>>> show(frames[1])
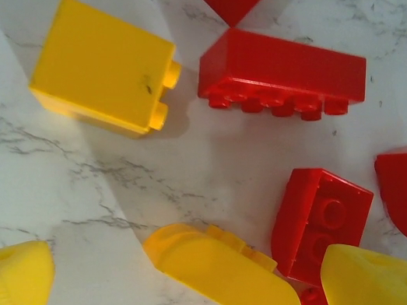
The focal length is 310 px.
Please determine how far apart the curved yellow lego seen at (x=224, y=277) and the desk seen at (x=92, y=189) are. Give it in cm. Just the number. 6.2
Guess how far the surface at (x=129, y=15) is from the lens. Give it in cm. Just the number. 13.1
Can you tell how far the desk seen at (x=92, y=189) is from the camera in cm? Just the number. 12.1
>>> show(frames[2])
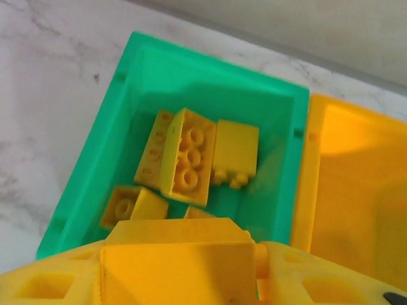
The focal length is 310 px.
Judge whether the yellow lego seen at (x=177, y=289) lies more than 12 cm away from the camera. no
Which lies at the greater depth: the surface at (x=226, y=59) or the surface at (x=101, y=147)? surface at (x=226, y=59)
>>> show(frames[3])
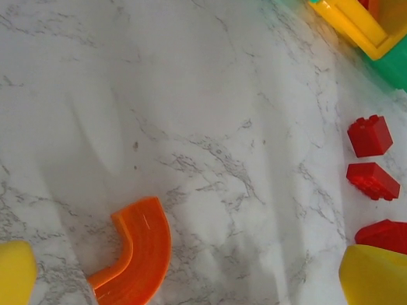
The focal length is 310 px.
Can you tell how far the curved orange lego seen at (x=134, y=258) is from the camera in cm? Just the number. 20.4
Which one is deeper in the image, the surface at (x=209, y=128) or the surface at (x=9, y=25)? surface at (x=209, y=128)
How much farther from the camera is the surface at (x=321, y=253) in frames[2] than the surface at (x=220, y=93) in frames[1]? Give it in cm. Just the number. 11.9
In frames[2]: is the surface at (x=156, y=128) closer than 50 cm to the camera yes
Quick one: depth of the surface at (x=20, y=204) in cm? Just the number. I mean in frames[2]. 21.2
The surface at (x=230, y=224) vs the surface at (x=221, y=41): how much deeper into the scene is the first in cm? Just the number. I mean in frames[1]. 2.4
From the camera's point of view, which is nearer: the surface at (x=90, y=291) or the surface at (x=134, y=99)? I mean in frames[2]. surface at (x=90, y=291)
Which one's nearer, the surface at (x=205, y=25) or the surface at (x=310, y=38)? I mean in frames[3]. surface at (x=205, y=25)
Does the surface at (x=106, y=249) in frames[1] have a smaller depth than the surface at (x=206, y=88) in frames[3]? yes
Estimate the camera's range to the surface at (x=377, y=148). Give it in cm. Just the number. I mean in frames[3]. 37.2
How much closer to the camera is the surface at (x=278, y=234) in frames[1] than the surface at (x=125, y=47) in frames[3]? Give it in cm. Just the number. 9.1
